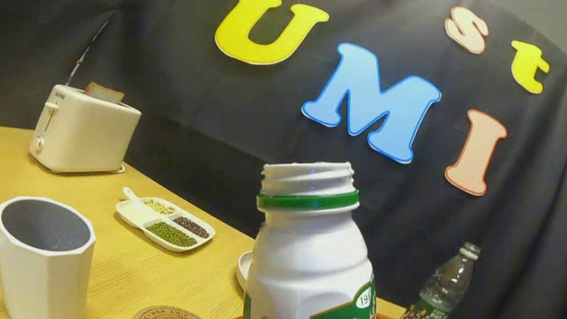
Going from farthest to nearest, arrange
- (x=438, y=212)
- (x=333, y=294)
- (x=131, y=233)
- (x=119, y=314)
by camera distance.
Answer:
(x=438, y=212) > (x=131, y=233) > (x=119, y=314) > (x=333, y=294)

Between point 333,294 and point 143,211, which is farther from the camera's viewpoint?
point 143,211

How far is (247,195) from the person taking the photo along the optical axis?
75.6cm

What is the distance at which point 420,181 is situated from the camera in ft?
2.334

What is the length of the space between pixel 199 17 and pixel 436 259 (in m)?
1.095

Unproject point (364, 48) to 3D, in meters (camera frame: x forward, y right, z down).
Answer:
(0.748, 0.213, -0.364)

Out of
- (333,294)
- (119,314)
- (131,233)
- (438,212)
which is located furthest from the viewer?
(438,212)

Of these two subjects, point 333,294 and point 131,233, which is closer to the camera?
point 333,294

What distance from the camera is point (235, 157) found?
76.6 centimetres

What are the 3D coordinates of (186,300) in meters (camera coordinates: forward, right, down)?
(0.283, -0.114, 0.175)

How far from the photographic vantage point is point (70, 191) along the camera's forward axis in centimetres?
42.8

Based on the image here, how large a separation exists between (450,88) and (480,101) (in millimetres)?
103

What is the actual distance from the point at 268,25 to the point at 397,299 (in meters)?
0.978

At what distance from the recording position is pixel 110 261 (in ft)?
0.959

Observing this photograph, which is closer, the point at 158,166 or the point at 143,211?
the point at 143,211

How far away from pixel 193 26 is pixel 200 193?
1.942ft

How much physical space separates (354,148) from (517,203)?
1.754 feet

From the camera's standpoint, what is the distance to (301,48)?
768 millimetres

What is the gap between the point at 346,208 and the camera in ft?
0.327

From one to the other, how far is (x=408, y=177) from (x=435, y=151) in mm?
113

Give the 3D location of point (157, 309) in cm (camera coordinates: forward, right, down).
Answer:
(24.1, -13.3, 16.5)

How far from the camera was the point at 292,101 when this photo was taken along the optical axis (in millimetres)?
759

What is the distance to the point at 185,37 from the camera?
810 millimetres
